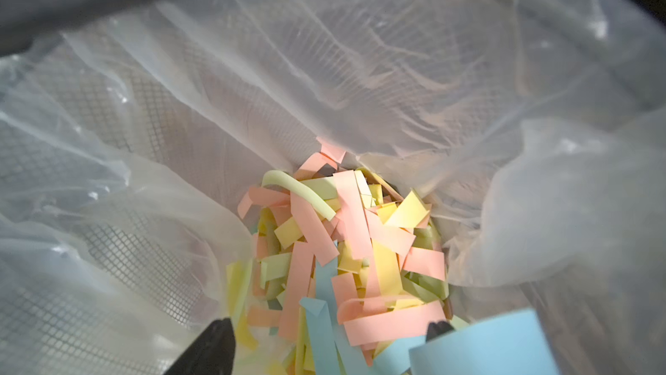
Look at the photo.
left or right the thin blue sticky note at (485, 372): Right
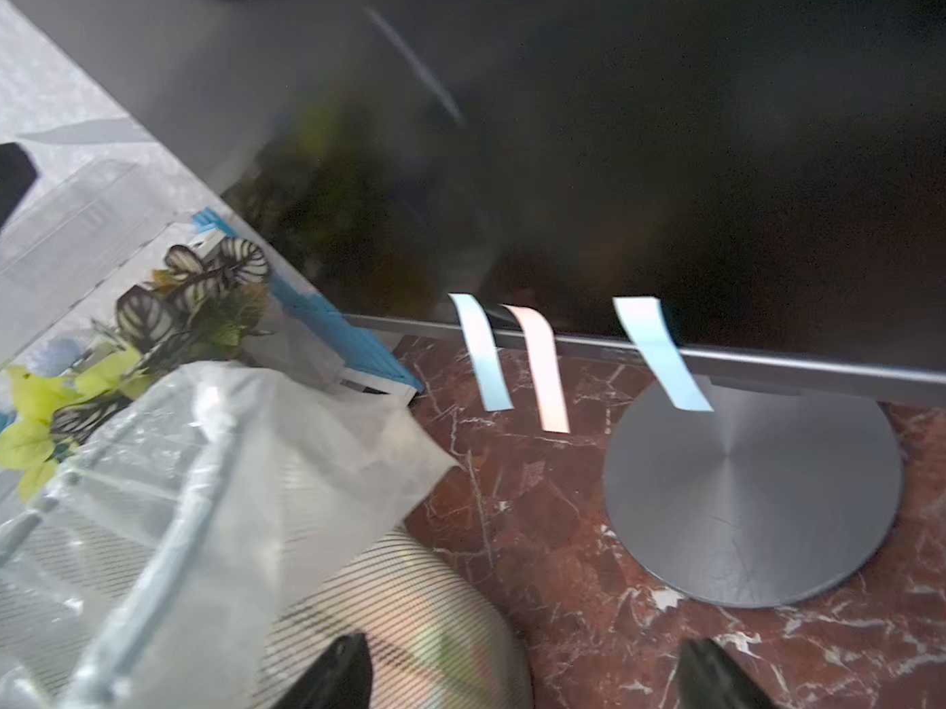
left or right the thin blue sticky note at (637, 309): Right
